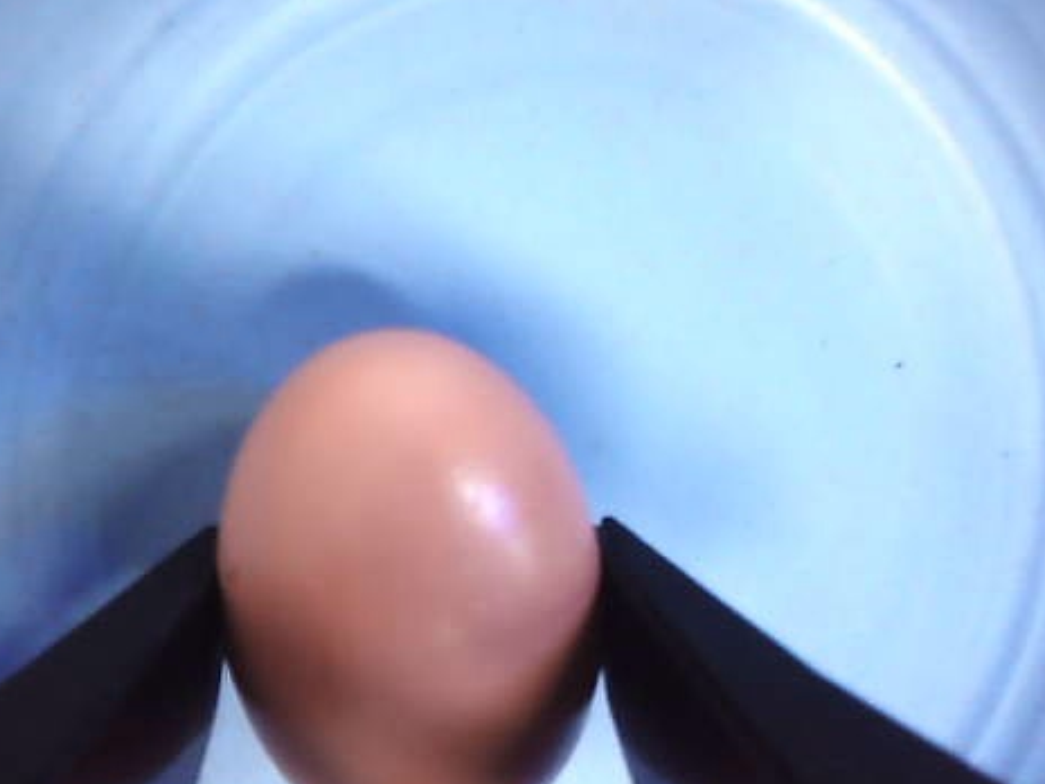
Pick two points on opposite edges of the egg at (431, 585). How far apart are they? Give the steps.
Real size: about 4.1 cm
Edges: (221, 585), (597, 585)
Size in the image = 597 - 221 = 376 px
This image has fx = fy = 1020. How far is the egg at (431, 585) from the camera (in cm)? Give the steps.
Distance = focal length * real size / size in the image = 1020 * 4.1 / 376 = 11.1 cm
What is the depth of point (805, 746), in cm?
7.7
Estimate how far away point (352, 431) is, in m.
0.109
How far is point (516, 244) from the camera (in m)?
0.156
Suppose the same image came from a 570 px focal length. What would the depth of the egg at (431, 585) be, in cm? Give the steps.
Distance = focal length * real size / size in the image = 570 * 4.1 / 376 = 6.2 cm
